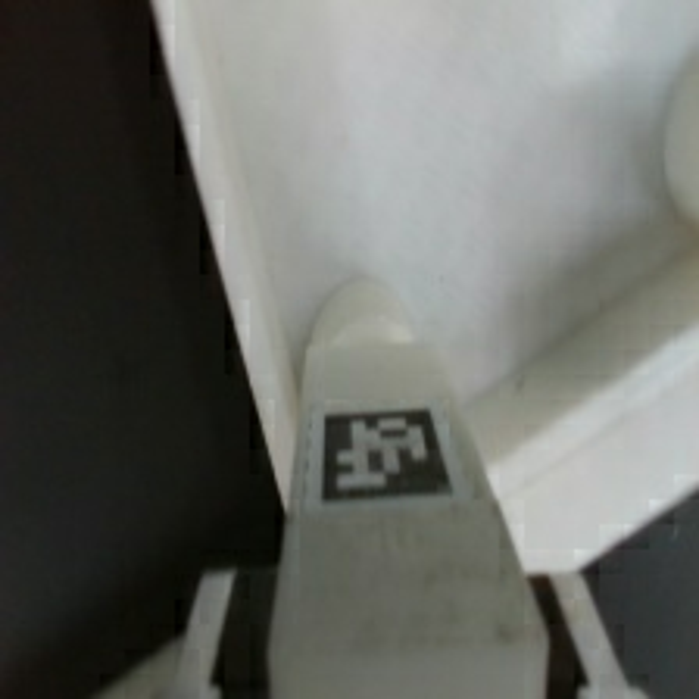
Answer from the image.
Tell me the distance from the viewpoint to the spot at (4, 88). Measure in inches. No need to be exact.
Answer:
That's 5 inches.
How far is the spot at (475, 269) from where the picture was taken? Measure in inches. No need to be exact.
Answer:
Maybe 6 inches.
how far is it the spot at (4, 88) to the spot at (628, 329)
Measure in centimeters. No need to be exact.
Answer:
Close to 18 centimeters.
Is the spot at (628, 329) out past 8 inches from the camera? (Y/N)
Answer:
N
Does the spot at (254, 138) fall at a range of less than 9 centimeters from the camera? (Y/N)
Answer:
N
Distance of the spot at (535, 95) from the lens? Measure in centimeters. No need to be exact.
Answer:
About 14 centimeters from the camera.
